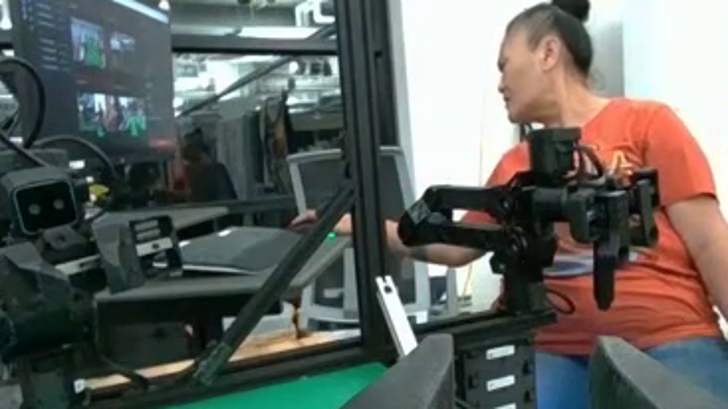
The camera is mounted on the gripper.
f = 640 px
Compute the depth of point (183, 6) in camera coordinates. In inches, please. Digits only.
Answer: 141.6
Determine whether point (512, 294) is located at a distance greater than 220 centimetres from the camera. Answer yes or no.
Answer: no
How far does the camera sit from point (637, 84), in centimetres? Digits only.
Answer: 322.5
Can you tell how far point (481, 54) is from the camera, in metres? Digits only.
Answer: 3.476
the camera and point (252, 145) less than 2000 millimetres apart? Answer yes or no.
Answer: no
